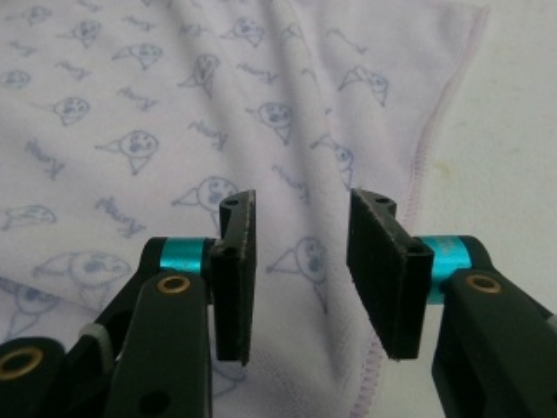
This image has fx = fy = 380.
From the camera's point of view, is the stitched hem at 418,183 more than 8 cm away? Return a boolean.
true
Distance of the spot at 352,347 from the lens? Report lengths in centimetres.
12.7 cm, roughly.
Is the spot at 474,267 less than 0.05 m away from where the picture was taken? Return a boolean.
false
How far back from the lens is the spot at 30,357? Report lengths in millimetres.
The spot at 30,357 sits about 54 mm away.
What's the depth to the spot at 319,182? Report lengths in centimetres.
It's 16.9 cm away.
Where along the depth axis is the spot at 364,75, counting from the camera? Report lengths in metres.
0.212 m or so.
